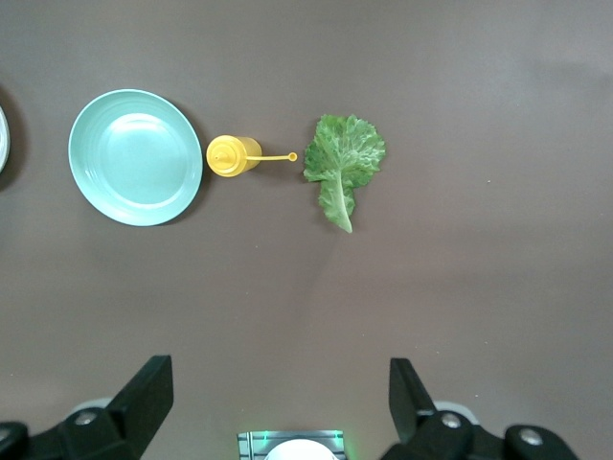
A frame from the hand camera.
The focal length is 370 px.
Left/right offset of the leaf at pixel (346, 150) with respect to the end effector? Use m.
right: 0.070m
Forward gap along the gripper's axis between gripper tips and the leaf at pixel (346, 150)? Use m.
approximately 0.402m
